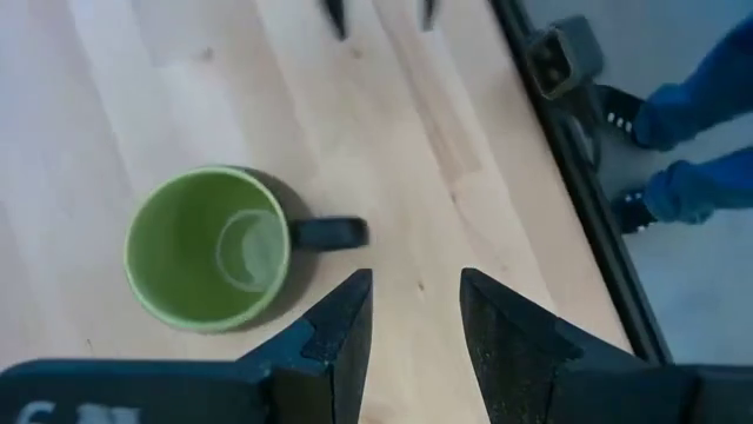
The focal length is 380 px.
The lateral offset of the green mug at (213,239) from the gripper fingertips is 0.137 metres left.
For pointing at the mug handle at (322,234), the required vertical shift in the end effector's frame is down.
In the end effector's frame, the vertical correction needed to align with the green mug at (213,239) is 0.060 metres down.
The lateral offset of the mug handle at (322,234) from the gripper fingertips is 0.052 metres left.
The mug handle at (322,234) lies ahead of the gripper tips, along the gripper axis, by 0.161 metres.
